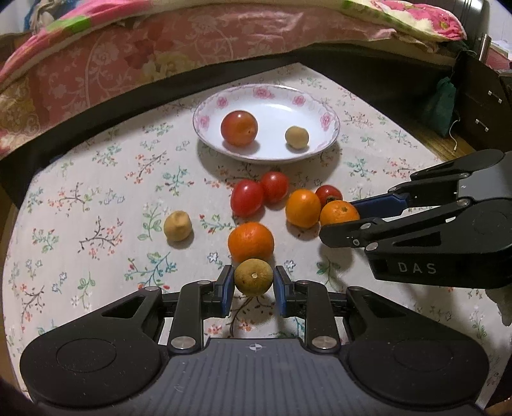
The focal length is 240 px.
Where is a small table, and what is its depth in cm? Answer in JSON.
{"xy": [96, 192], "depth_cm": 24.1}
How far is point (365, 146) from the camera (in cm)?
30.1
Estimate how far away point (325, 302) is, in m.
0.087
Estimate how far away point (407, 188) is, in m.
0.153
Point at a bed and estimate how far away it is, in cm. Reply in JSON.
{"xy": [192, 41], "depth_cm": 29.9}
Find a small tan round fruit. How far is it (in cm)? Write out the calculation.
Position in the image: (297, 136)
Edges: (285, 133), (308, 141)
Size in the image = sqrt((308 - 285)**2 + (141 - 133)**2) = 24 px
Actual size ~ 2.8 cm
Distance from the camera = focal length * actual size / size in the image = 240 * 2.8 / 24 = 28.0 cm
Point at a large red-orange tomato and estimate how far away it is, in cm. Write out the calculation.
Position in the image: (239, 128)
Edges: (220, 129), (258, 129)
Size in the image = 258 - 220 = 38 px
Actual size ~ 4.3 cm
Distance from the camera = focal length * actual size / size in the image = 240 * 4.3 / 38 = 27.2 cm
